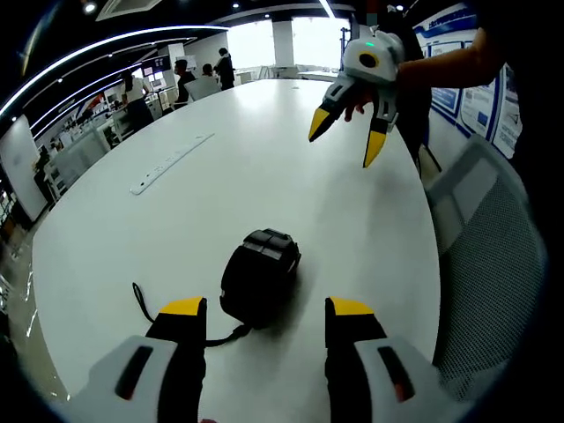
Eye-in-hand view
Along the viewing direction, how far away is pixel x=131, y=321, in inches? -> 6.1 in
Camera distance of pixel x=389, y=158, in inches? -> 15.1 in
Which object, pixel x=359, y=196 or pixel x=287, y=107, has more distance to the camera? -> Pixel x=287, y=107
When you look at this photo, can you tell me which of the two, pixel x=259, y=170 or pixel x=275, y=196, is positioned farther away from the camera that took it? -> Pixel x=259, y=170
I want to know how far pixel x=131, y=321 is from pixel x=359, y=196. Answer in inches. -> 15.3 in
